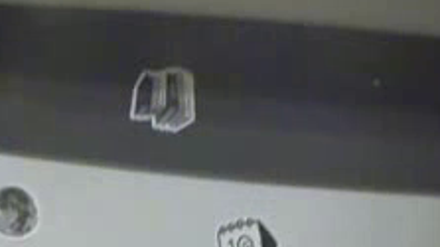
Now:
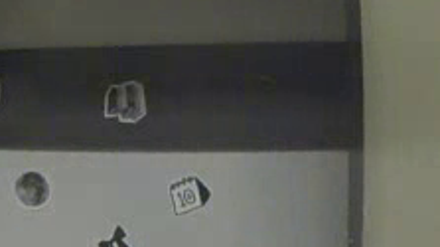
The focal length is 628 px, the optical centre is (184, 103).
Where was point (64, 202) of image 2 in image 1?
[59, 235]
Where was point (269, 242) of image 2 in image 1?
out of view
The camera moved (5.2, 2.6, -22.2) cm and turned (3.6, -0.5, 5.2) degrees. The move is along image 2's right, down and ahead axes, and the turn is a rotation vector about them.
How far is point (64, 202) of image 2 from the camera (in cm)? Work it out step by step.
In image 1: (59, 235)
Lens distortion: too large to triangulate
Depth ≈ 65.9 cm
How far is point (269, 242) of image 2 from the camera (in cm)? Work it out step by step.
In image 1: out of view, so can't triangulate
Depth ≈ 62.3 cm
